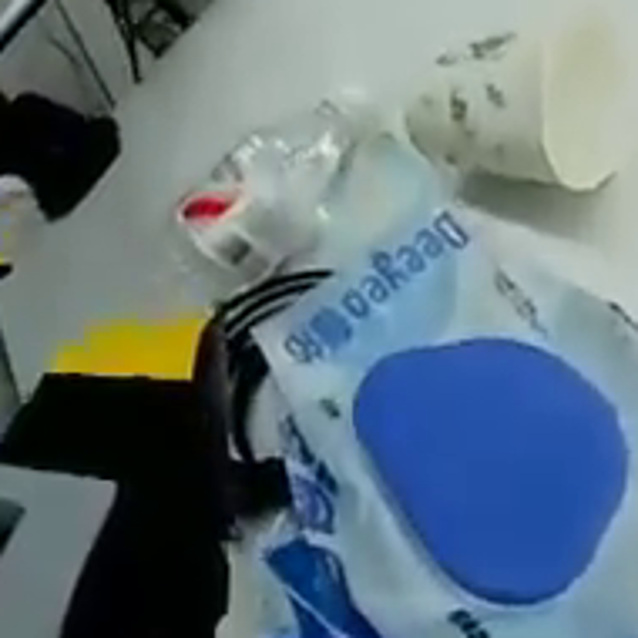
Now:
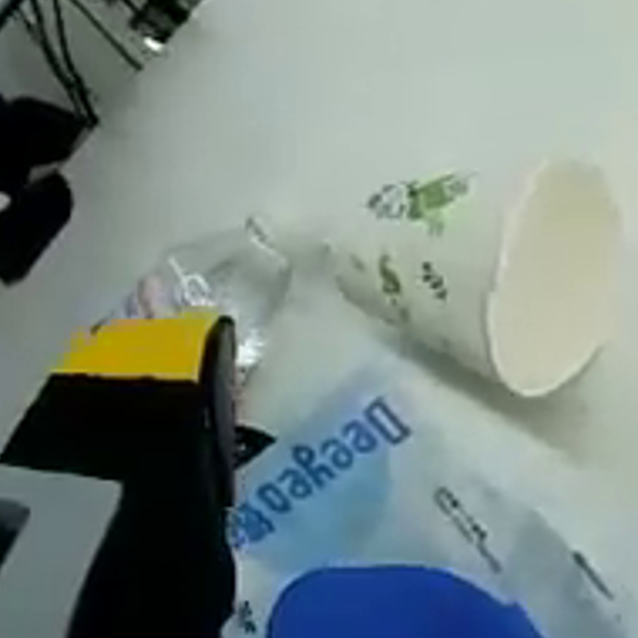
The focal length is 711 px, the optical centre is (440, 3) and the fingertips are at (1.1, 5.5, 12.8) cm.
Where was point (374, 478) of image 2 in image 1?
[442, 274]
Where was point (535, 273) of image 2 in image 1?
[573, 94]
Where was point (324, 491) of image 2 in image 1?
[399, 293]
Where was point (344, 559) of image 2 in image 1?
[420, 341]
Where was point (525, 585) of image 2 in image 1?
[571, 340]
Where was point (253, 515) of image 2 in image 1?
[336, 322]
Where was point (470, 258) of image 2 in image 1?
[525, 78]
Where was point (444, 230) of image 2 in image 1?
[503, 60]
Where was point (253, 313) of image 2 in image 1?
[330, 171]
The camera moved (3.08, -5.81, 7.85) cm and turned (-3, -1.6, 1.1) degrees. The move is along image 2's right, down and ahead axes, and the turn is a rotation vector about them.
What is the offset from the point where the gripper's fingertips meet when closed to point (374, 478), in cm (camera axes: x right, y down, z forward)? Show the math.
In image 1: (442, 274)
Lens distortion: too large to triangulate
Estimated depth: about 18.6 cm
Right of the camera: about -2.1 cm
Down from the camera: about 14.9 cm
Offset = (right, down, depth) - fingertips = (-2.1, 14.9, 18.6) - (1.1, 5.5, 12.8) = (-3.2, 9.4, 5.8) cm
Between the fingers? no
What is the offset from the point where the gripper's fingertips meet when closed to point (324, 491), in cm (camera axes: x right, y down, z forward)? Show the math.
In image 1: (399, 293)
Lens distortion: too large to triangulate
Estimated depth: about 18.6 cm
Right of the camera: about -3.7 cm
Down from the camera: about 15.7 cm
Offset = (right, down, depth) - fingertips = (-3.7, 15.7, 18.6) - (1.1, 5.5, 12.8) = (-4.8, 10.2, 5.8) cm
Between the fingers? no
